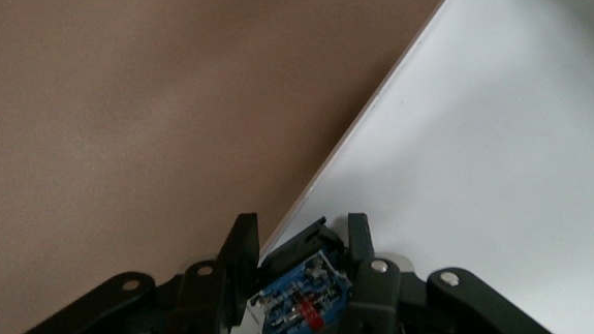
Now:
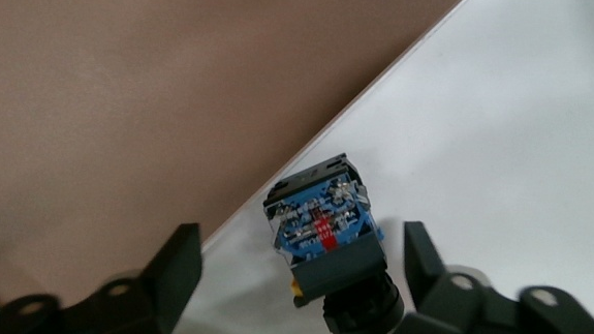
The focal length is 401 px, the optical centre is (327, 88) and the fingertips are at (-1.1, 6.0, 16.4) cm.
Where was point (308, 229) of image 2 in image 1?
[294, 314]
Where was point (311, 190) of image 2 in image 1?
[289, 275]
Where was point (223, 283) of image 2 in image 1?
out of view
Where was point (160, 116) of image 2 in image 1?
[156, 181]
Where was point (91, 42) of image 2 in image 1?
[74, 121]
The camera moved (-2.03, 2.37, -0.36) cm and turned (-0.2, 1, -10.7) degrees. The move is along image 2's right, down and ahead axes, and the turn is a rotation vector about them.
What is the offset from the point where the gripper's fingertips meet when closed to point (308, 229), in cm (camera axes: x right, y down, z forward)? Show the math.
Match in image 1: (294, 314)
Lens distortion: small
Corrected for the turn = (294, 314) rotated by (0.2, -1, 10.7) degrees = (246, 302)
Shift in y = 302 - 229 = 73 px
Pixels from centre = 302 - 88 = 214 px
Depth = (focal length * move down - pixels from centre * move ahead) / shift = (401 * 2.37 - 214 * (-0.36)) / 73 = (950.37 - (-77.04)) / 73 = 1027.41 / 73 = 14.1 cm
Right of the camera = (x - centre x) * depth / focal length = (308 - 327) * 14.1 / 401 = -0.7 cm
Down from the camera = (y - centre y) * depth / focal length = (229 - 88) * 14.1 / 401 = 5.0 cm
Offset = (right, down, depth) - fingertips = (-0.7, 5.0, 14.1) - (-1.1, 6.0, 16.4) = (0.4, -1.0, -2.3) cm
If I closed now, would that point be between the fingertips? maybe
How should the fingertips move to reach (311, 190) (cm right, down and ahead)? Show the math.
Match in image 1: (289, 275)
Lens distortion: small
Corrected for the turn = (289, 275) rotated by (0.2, -1, 10.7) degrees = (248, 263)
Shift in y = 263 - 190 = 73 px
Pixels from centre = 263 - 88 = 175 px
Depth = (focal length * move down - pixels from centre * move ahead) / shift = (401 * 2.37 - 175 * (-0.36)) / 73 = (950.37 - (-63)) / 73 = 1013.37 / 73 = 13.9 cm
Right of the camera = (x - centre x) * depth / focal length = (311 - 327) * 13.9 / 401 = -0.6 cm
Down from the camera = (y - centre y) * depth / focal length = (190 - 88) * 13.9 / 401 = 3.5 cm
Offset = (right, down, depth) - fingertips = (-0.6, 3.5, 13.9) - (-1.1, 6.0, 16.4) = (0.5, -2.5, -2.5) cm
If I closed now, would that point be between the fingertips? no
